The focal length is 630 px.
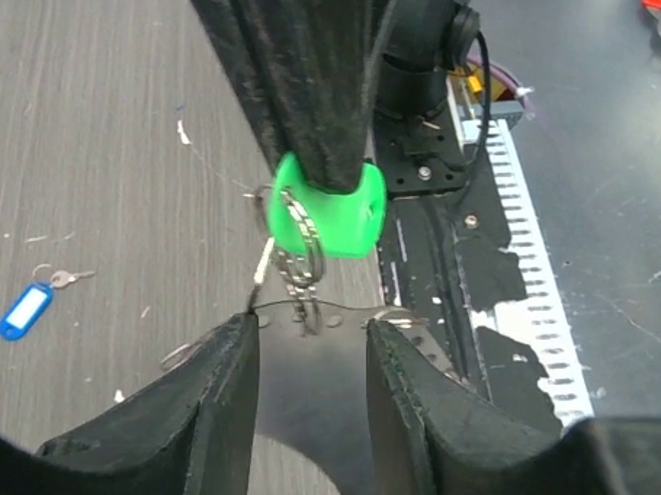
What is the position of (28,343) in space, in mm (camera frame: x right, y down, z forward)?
(-219, 69, 448)

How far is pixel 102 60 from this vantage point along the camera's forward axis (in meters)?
0.587

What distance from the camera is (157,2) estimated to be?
62.8 centimetres

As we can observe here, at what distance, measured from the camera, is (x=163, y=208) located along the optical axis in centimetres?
50.5

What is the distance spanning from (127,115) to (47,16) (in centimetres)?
16.4

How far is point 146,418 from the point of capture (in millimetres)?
84

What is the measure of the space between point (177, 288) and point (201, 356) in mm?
367

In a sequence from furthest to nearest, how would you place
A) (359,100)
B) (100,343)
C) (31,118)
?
1. (31,118)
2. (100,343)
3. (359,100)

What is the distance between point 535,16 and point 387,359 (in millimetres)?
589

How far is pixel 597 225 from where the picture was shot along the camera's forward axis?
494 millimetres

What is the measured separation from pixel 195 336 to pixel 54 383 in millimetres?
102

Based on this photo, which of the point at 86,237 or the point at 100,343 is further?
the point at 86,237

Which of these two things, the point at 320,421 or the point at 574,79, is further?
the point at 574,79

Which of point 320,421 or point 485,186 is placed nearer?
point 320,421

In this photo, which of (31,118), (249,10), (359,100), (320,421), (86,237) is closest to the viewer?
(249,10)

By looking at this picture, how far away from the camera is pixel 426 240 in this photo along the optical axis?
1.606ft

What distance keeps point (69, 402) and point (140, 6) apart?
0.401 metres

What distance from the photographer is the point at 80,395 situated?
430 mm

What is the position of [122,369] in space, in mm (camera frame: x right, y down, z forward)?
(-147, 86, 439)

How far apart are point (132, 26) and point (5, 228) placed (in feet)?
0.788

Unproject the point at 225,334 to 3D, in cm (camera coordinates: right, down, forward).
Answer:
(-2.1, 1.8, 12.7)

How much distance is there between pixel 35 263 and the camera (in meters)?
0.480

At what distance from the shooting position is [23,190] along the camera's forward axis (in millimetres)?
514
